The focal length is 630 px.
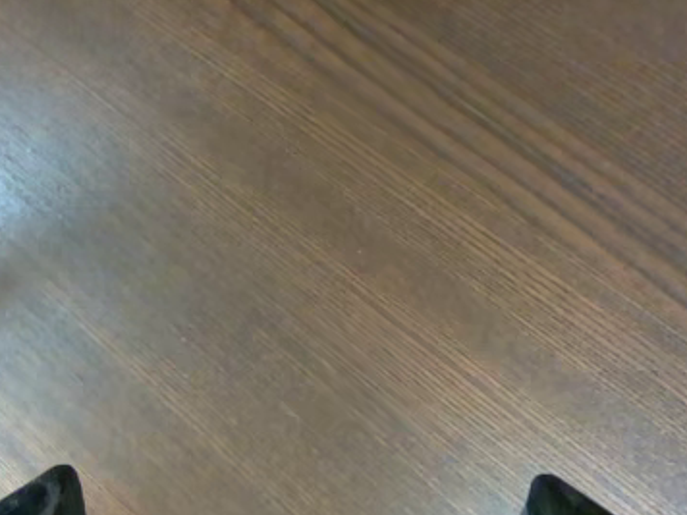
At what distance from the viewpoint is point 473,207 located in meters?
0.266

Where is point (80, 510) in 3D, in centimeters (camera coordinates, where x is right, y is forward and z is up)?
(-4.0, 9.1, -3.8)

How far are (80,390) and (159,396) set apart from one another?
0.155 feet

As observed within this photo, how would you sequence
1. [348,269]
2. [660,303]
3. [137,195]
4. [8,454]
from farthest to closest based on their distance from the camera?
[8,454], [137,195], [348,269], [660,303]

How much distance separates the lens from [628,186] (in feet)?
0.823

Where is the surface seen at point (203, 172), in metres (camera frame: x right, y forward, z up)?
(-0.067, 0.297, 0.040)

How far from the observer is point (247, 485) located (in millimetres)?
294

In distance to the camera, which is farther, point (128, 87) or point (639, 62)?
point (128, 87)

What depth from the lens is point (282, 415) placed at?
0.949ft

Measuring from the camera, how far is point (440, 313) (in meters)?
0.270

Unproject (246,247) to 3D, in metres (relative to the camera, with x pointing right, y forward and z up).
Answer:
(-0.046, 0.292, 0.004)

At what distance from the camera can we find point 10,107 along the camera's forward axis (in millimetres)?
326

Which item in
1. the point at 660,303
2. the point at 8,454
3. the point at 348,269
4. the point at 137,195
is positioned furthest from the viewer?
the point at 8,454

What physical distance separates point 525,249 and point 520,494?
0.336 feet

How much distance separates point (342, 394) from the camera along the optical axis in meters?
0.282

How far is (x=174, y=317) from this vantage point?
11.92 inches

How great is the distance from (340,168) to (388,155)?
0.022 metres

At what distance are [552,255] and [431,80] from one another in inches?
3.49

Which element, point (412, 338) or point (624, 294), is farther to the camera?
point (412, 338)

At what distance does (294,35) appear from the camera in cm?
28.4

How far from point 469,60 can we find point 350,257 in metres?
0.096

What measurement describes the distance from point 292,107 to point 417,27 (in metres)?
0.063

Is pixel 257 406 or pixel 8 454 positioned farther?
pixel 8 454
